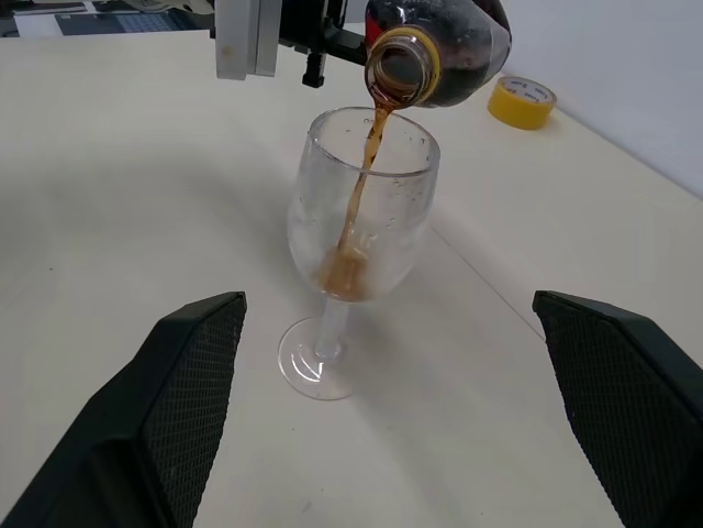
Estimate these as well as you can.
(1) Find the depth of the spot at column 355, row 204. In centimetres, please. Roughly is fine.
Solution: around 18 centimetres
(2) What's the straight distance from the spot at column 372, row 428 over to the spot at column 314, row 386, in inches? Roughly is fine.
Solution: around 2 inches
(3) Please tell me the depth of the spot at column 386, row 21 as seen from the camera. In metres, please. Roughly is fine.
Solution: around 0.18 metres
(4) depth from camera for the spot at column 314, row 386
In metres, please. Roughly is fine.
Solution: around 0.29 metres
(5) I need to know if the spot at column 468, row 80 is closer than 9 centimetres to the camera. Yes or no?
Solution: no
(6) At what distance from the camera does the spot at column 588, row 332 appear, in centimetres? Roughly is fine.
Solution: around 8 centimetres
